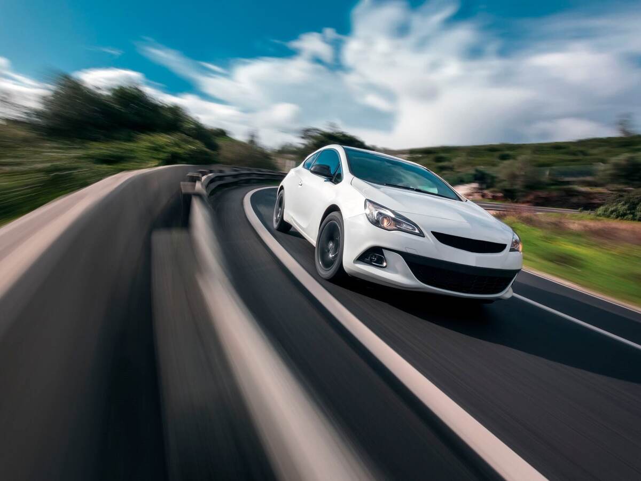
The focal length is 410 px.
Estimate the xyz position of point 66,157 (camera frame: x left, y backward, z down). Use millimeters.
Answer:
(4882, -7797, -1586)

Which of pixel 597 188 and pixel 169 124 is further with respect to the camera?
pixel 597 188

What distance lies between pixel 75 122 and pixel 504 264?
688 inches

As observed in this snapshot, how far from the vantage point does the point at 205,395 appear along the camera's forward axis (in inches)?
74.0

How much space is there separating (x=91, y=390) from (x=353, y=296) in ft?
8.79

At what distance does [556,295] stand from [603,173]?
32.4 meters

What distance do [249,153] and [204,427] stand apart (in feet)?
105

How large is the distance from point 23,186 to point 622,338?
281 inches

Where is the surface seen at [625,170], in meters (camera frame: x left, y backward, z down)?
(-22.75, -30.28, -5.20)

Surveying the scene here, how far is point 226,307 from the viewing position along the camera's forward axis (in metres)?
2.00

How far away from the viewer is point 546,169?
135 feet

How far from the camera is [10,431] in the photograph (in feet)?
3.64

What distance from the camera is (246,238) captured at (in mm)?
6012

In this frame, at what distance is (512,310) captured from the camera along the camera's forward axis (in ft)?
15.1

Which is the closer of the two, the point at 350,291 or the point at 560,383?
the point at 560,383

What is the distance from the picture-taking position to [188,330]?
7.91ft

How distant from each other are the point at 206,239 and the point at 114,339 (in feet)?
3.14

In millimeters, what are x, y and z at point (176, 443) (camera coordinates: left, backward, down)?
(558, -1573, 788)

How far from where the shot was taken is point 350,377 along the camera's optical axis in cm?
249

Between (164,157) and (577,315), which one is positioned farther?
(164,157)

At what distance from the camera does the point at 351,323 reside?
3328 millimetres

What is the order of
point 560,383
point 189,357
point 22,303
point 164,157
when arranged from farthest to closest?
point 164,157, point 560,383, point 189,357, point 22,303

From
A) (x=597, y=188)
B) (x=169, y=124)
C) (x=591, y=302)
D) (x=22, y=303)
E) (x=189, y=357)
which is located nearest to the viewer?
(x=22, y=303)
